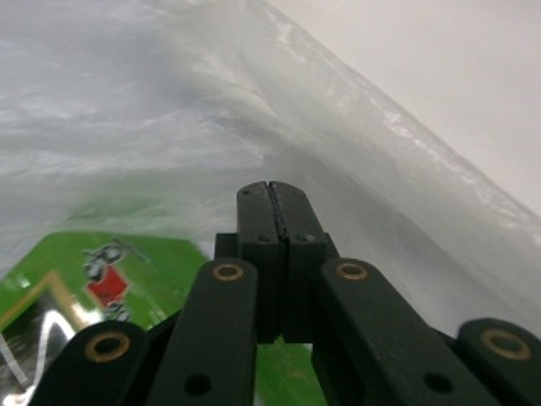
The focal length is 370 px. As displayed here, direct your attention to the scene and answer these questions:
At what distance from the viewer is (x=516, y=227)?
4.85 inches

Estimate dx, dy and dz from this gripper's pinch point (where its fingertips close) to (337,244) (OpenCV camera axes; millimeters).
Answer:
(21, 7, 10)

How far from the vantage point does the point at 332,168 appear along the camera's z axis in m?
0.139

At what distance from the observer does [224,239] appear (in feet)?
0.292

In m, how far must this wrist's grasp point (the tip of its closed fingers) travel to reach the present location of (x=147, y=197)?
0.050

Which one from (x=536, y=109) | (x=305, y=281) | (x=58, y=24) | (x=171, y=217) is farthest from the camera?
(x=58, y=24)

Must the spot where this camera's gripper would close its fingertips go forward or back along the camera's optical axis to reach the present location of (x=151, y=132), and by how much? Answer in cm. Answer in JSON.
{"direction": "forward", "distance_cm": 4.0}

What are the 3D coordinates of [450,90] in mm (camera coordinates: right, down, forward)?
(71, -44, 149)

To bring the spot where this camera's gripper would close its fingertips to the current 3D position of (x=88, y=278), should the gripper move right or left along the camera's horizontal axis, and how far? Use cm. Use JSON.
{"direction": "left", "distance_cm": 5.3}

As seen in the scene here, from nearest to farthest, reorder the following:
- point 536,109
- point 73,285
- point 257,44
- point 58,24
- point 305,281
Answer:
1. point 305,281
2. point 73,285
3. point 536,109
4. point 257,44
5. point 58,24

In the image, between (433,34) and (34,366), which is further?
(433,34)

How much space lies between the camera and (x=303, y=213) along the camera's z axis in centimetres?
9.1

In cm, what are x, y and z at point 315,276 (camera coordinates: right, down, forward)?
(0.9, 1.5, 7.5)

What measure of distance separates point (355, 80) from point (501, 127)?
0.056m

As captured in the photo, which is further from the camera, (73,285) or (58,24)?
(58,24)

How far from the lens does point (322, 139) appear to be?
144mm

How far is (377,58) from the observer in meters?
0.159

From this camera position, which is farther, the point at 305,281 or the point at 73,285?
the point at 73,285

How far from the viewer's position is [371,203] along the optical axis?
13.3cm

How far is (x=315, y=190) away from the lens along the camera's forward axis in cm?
13.6

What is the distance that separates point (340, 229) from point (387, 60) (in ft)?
0.260

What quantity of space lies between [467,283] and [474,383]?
78 mm

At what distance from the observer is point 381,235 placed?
12.9cm

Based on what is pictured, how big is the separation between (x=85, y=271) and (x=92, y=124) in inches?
3.22

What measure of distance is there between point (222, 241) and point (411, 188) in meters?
0.076

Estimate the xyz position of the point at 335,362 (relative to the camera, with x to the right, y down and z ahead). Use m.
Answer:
(0.012, 0.029, 0.069)

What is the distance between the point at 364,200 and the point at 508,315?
5.5 cm
